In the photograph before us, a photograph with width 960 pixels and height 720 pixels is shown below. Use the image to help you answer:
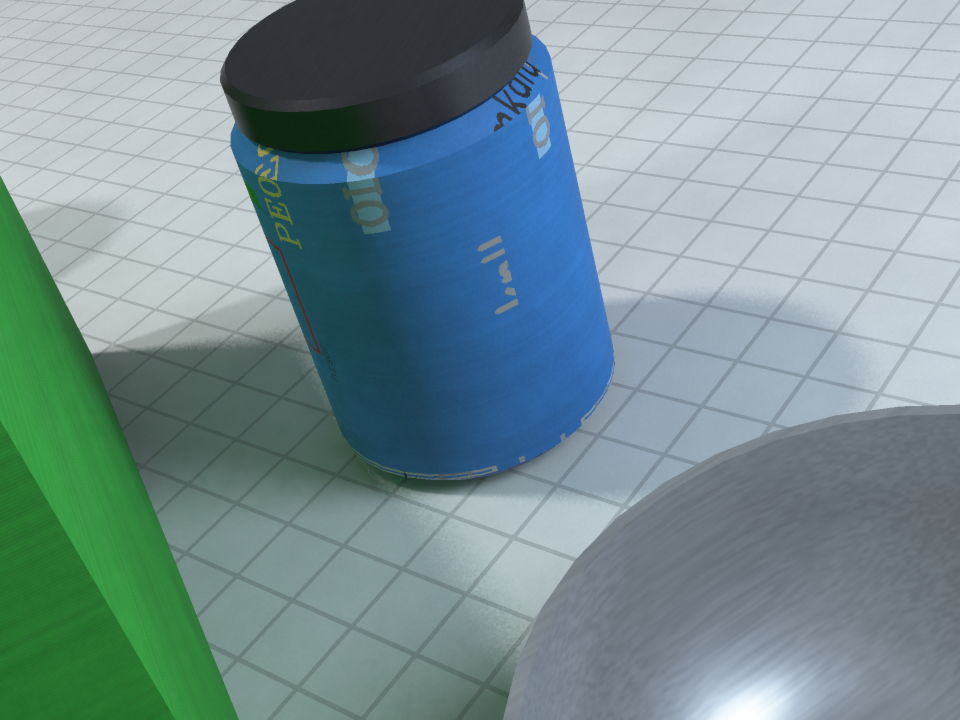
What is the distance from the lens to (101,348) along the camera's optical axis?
495 mm

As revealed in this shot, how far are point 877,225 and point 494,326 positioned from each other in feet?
0.526

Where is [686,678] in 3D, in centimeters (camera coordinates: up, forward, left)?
(-6.9, 29.0, -4.5)

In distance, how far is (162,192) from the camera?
587 mm

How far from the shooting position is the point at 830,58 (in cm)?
54.2

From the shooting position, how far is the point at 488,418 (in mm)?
369

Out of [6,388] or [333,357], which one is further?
[333,357]

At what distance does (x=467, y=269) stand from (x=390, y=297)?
21mm

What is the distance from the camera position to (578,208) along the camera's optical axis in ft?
1.212

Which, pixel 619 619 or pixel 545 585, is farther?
pixel 545 585

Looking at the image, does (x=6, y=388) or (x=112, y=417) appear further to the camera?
(x=112, y=417)

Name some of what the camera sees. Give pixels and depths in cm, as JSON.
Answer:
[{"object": "jar", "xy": [425, 226], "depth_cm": 33.2}]

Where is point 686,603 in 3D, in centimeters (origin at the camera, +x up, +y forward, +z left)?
(-5.4, 29.4, -4.6)

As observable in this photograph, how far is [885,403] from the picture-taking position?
37.4 cm

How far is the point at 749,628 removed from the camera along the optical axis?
0.297 metres

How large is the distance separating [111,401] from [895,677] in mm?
285

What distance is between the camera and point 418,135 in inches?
12.73

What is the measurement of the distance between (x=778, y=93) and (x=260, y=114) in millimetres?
269
